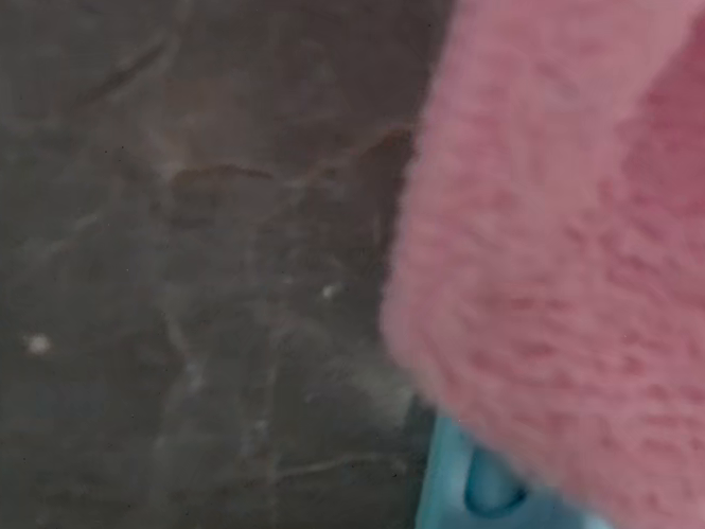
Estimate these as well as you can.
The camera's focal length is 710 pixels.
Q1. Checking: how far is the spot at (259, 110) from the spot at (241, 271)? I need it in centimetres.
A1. 1.6

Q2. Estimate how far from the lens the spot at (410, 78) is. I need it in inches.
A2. 2.7

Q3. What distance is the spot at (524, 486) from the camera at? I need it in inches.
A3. 3.5

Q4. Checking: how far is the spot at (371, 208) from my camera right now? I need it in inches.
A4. 2.9

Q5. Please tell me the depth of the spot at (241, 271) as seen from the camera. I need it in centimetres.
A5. 7.5

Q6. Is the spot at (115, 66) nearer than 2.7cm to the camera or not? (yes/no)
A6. no

